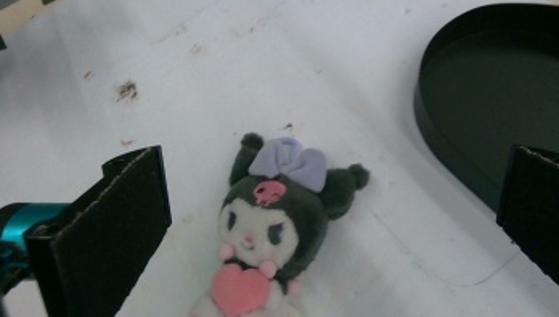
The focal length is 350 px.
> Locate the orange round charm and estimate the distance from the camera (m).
no orange round charm in view
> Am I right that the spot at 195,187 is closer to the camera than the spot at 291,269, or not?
no
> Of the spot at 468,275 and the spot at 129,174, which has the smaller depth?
the spot at 129,174
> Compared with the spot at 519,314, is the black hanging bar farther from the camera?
no black hanging bar in view
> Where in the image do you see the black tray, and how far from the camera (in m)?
471,73, 0.264 m
